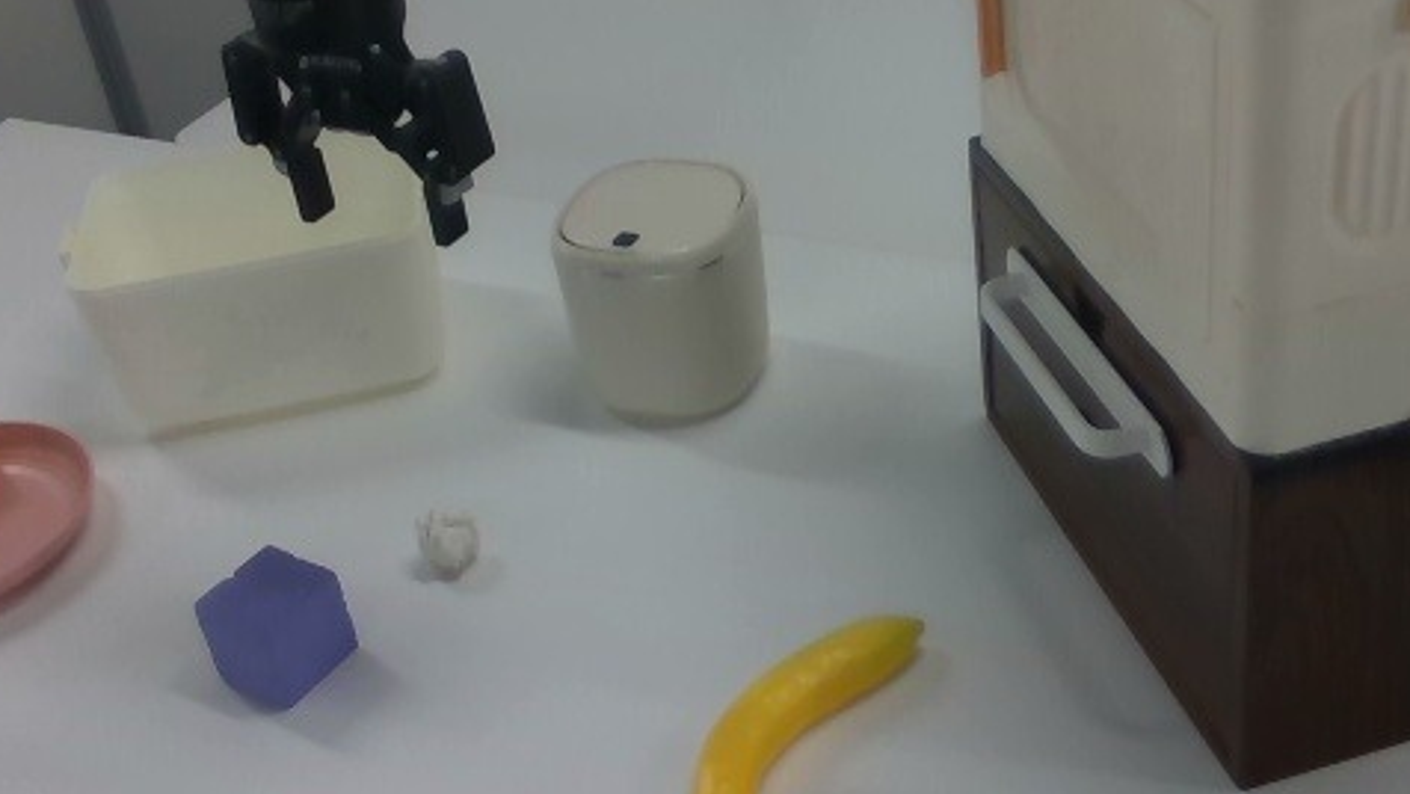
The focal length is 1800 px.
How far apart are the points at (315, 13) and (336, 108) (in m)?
0.07
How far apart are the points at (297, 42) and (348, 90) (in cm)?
3.7
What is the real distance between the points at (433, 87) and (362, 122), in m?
0.05
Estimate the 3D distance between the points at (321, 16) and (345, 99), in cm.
5.1
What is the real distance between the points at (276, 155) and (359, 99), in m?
0.08
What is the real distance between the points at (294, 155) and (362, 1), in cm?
12.5
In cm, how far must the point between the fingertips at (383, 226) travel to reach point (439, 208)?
5.5
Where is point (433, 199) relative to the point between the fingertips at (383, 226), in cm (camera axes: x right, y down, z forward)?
3.4, -1.1, -4.5
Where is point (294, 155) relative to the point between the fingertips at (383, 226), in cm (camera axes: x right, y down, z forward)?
-4.7, -3.8, -0.4
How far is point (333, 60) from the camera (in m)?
0.90
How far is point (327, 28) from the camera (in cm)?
86.7
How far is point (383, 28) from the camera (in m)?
0.88
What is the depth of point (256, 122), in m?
0.95
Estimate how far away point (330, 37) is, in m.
0.87
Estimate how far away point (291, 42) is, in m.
0.87
